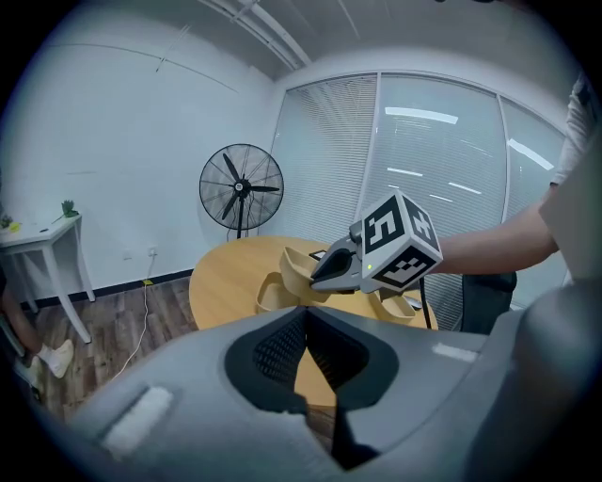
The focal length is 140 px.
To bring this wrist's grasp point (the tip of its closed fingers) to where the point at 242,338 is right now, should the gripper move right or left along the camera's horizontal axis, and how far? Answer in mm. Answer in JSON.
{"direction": "left", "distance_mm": 37}

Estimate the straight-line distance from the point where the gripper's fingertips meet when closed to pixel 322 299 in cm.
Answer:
16.9

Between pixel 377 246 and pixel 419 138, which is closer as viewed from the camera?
pixel 377 246

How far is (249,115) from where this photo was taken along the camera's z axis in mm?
1235

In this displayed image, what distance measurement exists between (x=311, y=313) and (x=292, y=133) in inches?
65.49

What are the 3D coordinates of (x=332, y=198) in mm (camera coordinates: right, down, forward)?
(246, -328, 1147)

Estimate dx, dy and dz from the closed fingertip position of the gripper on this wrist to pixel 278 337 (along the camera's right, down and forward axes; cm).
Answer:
(-2.1, 0.2, -4.1)

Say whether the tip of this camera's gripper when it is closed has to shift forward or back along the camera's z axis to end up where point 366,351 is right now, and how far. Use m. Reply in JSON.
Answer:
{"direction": "back", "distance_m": 0.061}

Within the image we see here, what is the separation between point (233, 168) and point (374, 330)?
1.379 metres

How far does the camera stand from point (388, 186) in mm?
904

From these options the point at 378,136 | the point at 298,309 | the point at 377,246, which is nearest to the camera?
the point at 298,309

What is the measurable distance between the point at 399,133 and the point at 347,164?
18.64 inches

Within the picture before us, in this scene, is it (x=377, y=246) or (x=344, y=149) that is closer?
(x=377, y=246)

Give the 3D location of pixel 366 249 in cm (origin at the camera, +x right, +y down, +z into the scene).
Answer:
(6.9, 1.4, 14.7)

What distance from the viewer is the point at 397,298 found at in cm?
43.6

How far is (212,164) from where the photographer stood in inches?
41.02

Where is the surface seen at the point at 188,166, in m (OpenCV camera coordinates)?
(-1.069, -0.668, 1.034)

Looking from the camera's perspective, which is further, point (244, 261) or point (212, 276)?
point (244, 261)

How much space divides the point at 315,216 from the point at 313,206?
9.6 cm

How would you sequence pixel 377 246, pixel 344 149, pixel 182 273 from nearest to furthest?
1. pixel 377 246
2. pixel 344 149
3. pixel 182 273

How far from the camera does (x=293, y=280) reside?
0.862 ft

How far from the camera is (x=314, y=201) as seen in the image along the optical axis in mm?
1240

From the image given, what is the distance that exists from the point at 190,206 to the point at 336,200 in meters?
1.386

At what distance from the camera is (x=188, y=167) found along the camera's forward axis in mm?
1036

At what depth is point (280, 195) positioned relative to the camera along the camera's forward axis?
4.088 ft

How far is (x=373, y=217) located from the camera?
0.507 ft

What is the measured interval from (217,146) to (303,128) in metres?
0.880
